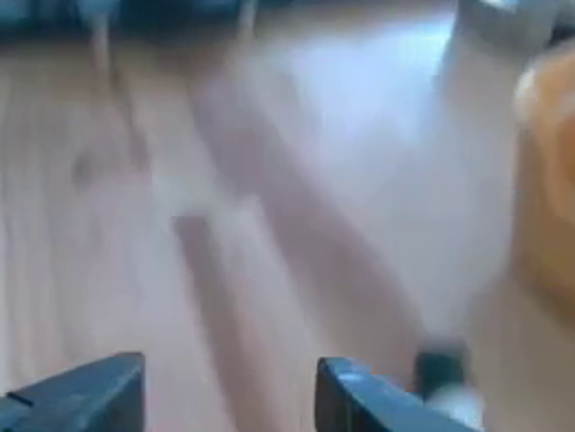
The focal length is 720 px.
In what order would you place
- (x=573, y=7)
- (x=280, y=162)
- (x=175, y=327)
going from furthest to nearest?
(x=573, y=7) > (x=280, y=162) > (x=175, y=327)

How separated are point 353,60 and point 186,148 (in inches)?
5.67

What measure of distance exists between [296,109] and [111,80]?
0.123 meters

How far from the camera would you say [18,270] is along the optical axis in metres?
0.319

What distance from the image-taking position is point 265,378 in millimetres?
279

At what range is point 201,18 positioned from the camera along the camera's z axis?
523mm

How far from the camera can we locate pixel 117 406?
8.3cm

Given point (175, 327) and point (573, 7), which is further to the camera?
point (573, 7)

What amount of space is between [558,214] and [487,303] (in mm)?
50

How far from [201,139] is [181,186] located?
0.147 ft

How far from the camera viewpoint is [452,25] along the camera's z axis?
53.3 cm

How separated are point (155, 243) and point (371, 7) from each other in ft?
0.972

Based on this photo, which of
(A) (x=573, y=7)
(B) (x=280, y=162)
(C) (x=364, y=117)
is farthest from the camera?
(A) (x=573, y=7)

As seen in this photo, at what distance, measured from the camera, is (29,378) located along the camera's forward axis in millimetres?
270

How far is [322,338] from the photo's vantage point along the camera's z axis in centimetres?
29.7

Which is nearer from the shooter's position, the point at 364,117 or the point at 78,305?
the point at 78,305

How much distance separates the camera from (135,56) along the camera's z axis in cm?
48.9

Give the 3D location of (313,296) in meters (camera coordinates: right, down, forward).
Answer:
(0.010, 0.035, 0.316)

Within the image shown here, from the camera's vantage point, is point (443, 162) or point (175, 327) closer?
point (175, 327)

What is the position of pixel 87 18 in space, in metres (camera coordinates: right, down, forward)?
(-0.146, -0.143, 0.512)

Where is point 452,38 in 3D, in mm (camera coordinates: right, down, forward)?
(108, -118, 515)

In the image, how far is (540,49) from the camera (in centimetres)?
49.2

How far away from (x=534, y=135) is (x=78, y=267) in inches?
7.80
